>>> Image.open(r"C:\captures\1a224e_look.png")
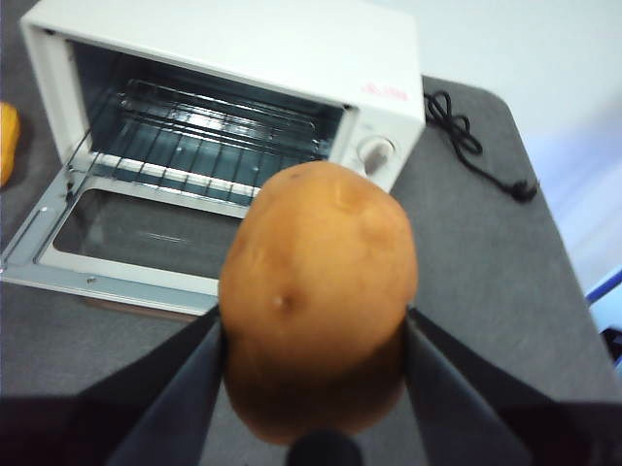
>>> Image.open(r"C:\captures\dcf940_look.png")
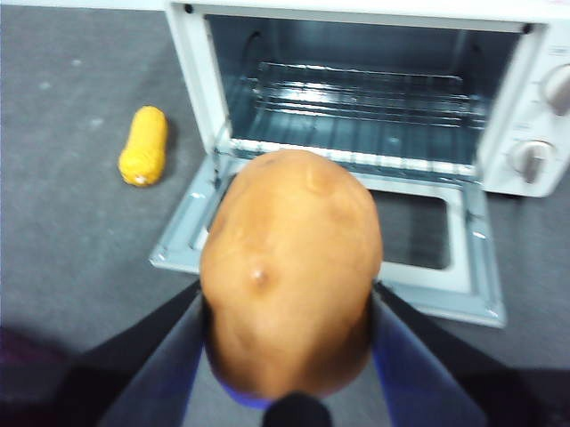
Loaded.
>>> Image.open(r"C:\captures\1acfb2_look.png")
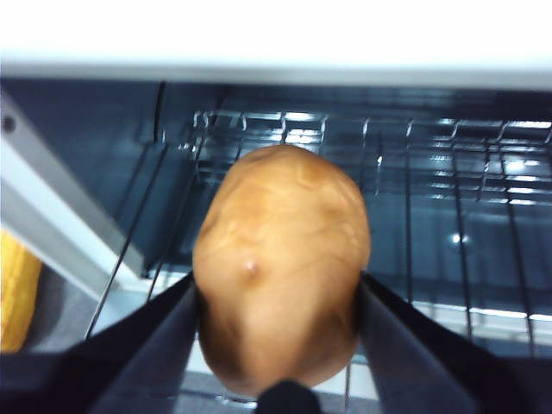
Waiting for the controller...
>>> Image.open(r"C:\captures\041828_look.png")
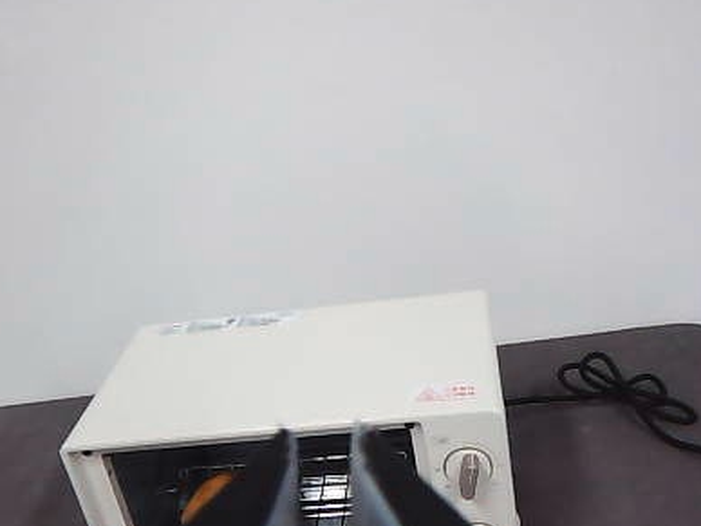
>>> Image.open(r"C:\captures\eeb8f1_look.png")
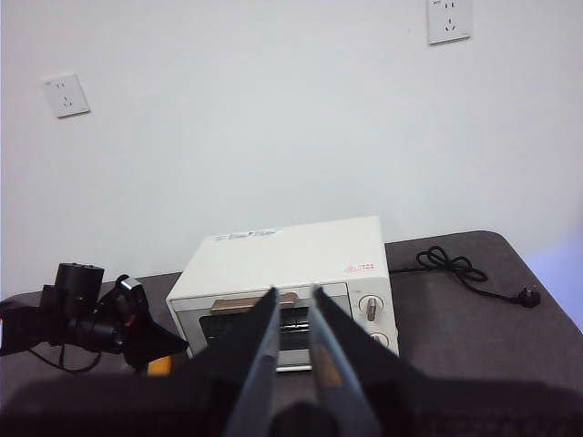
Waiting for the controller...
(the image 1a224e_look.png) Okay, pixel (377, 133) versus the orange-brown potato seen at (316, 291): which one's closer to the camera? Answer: the orange-brown potato seen at (316, 291)
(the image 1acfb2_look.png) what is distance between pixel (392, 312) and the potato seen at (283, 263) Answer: 3.1cm
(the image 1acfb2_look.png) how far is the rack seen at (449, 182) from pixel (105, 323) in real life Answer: 22.8cm
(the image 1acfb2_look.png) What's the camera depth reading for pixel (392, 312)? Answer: 10.2cm
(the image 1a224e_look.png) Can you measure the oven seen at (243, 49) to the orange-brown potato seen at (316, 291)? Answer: 35.6cm
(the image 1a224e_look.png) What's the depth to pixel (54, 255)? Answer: 42.1cm
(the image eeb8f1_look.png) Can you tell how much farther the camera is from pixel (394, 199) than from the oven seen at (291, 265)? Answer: 35.4cm
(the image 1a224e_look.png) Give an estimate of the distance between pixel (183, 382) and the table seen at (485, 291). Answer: 53.0cm
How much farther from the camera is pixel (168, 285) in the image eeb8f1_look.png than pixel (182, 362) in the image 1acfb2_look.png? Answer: 97.8cm
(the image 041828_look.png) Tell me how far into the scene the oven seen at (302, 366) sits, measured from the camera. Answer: 70.9cm
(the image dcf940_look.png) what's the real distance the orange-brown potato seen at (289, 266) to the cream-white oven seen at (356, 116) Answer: 42.6cm
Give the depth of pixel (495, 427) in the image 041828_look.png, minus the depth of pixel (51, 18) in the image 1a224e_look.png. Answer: 24.7cm
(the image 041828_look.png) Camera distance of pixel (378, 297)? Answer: 107.0cm
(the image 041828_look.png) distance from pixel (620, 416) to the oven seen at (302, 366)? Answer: 40.4cm
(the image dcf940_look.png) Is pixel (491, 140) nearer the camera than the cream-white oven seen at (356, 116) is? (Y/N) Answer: Y
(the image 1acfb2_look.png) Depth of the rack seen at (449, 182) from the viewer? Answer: 26.0cm
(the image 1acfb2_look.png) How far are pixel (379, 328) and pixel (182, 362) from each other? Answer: 5.6cm
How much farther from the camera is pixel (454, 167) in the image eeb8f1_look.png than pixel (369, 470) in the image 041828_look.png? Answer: 88.3cm
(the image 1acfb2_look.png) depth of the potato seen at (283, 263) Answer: 10.4cm
